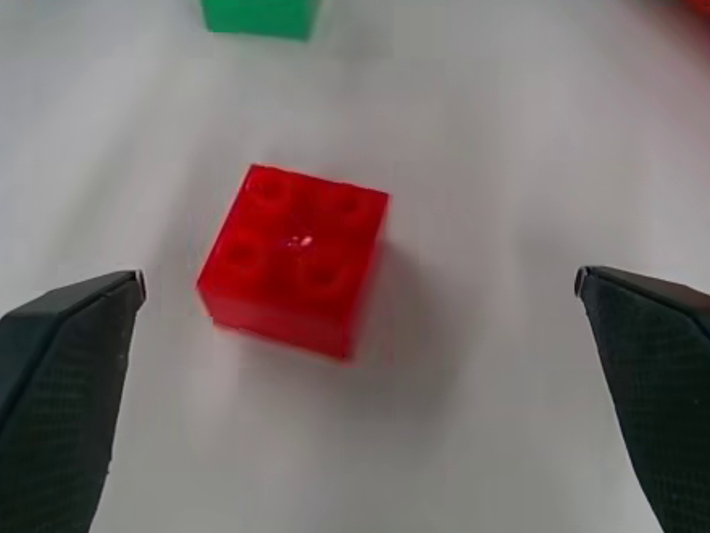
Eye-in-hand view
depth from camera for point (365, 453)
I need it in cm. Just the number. 12.4
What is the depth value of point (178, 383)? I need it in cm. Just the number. 13.0
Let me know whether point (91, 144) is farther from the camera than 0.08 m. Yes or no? yes
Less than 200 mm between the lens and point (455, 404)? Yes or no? yes
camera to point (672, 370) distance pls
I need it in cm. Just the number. 7.9
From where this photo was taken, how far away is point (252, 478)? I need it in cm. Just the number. 12.1
